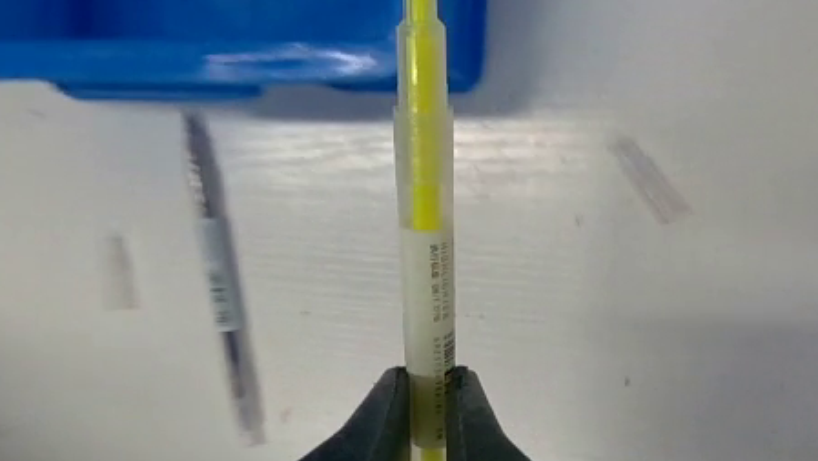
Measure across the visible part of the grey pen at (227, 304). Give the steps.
True size: about 14.3 cm
Opposite edges: (193, 112), (251, 439)
Size in the image = sqrt((251 - 193)^2 + (439 - 112)^2) = 332 px
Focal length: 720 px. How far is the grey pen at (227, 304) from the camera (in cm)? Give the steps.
Depth = focal length * true size / size in the image = 720 * 14.3 / 332 = 31.0 cm
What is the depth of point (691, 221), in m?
0.25
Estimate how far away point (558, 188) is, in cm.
26.4
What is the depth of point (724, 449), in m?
0.26
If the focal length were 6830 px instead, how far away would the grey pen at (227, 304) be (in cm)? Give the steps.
Depth = focal length * true size / size in the image = 6830 * 14.3 / 332 = 294.2 cm
